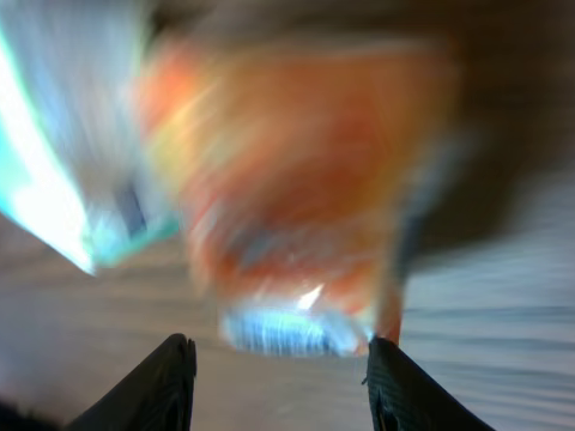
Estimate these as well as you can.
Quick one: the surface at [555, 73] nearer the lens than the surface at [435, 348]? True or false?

True.

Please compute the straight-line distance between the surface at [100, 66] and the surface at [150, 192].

Roughly 30 mm.

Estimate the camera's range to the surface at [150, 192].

Roughly 93 mm.

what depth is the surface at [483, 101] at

Roughly 79 mm.

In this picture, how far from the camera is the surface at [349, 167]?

Roughly 70 mm.

